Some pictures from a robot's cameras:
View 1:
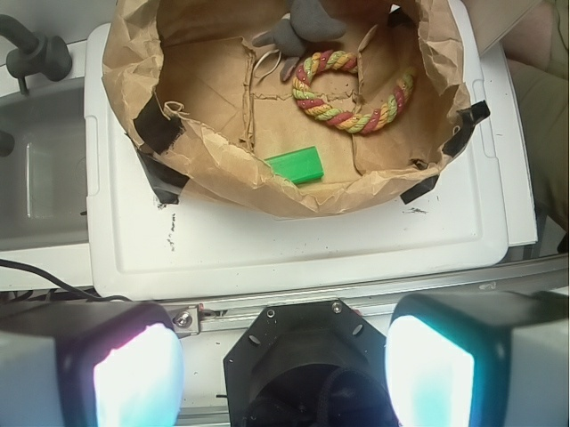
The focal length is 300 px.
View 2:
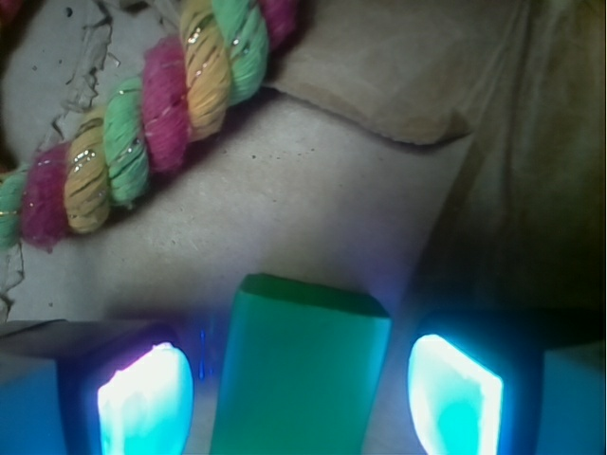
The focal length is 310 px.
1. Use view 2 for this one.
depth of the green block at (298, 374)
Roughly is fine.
6cm
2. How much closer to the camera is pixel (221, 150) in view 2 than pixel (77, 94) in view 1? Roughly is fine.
25cm
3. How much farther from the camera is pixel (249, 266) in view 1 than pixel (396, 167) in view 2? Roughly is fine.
22cm
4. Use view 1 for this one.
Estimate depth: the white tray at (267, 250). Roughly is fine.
28cm
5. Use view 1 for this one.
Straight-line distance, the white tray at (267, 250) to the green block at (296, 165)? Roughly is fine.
8cm
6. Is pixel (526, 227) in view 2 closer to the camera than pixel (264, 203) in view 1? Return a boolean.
true
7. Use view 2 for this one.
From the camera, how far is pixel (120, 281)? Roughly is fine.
7cm
